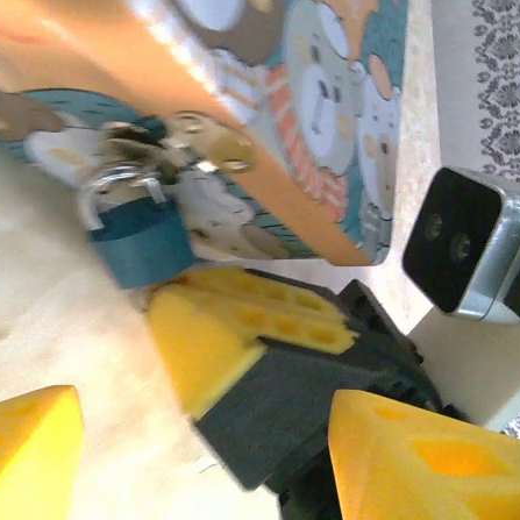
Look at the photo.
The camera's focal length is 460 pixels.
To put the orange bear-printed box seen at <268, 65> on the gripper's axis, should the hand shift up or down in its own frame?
It's up.

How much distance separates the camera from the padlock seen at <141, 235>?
118 millimeters.

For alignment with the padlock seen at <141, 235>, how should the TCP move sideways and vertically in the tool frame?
Adjust 17 millimeters left and 22 millimeters up.

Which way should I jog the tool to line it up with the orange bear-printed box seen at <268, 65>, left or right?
The answer is right.

